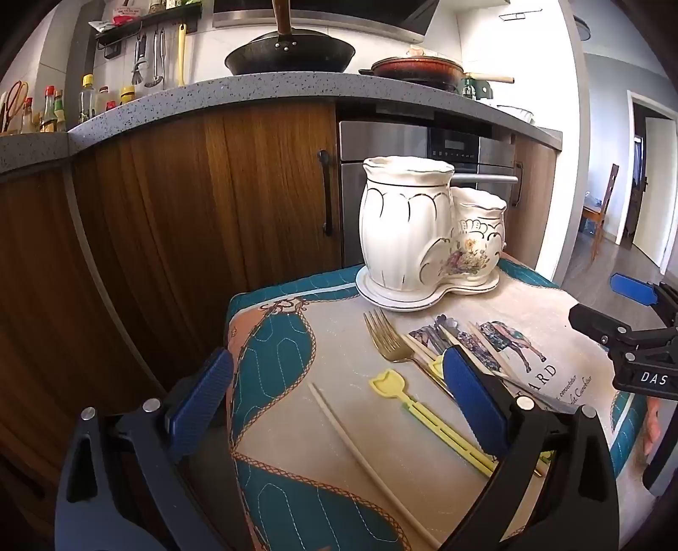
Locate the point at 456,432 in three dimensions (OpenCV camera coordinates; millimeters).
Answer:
(87, 110, 148)

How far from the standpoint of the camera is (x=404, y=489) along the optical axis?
118 millimetres

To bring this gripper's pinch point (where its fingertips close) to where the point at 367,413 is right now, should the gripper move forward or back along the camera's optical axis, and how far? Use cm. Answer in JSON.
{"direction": "forward", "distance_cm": 4.2}

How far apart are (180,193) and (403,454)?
0.42 metres

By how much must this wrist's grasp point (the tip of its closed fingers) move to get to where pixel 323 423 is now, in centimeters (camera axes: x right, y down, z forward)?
(-0.8, 6.9, 3.5)

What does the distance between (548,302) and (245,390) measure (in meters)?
0.37

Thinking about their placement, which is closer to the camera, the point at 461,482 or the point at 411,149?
the point at 461,482

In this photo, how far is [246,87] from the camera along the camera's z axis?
0.917 feet

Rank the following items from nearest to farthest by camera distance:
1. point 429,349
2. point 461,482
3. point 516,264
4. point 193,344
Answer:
point 461,482 < point 429,349 < point 516,264 < point 193,344

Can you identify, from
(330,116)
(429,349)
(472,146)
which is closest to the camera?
(429,349)

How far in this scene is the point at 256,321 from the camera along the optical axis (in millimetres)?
263

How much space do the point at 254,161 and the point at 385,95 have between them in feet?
0.82

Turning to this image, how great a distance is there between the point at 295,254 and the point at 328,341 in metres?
0.26

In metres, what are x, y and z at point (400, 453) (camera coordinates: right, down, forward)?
(0.044, 0.117, 0.141)

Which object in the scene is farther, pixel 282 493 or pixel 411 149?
pixel 411 149

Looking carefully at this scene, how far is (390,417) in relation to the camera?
0.550 ft

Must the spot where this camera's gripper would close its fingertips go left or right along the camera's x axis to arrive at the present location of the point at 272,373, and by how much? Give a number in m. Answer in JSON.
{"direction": "left", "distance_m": 0.052}

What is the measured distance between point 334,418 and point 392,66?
0.89 m

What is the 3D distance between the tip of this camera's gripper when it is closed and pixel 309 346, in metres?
0.11

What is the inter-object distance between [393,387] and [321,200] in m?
0.34

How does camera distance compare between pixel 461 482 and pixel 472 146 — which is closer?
pixel 461 482

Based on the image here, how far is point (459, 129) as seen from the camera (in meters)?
0.59

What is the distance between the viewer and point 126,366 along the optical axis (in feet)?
1.16

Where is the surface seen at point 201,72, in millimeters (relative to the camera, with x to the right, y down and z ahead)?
(-464, -714, 602)

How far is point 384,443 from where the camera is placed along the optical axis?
150 millimetres

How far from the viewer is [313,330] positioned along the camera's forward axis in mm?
249

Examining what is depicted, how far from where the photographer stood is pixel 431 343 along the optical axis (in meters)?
0.23
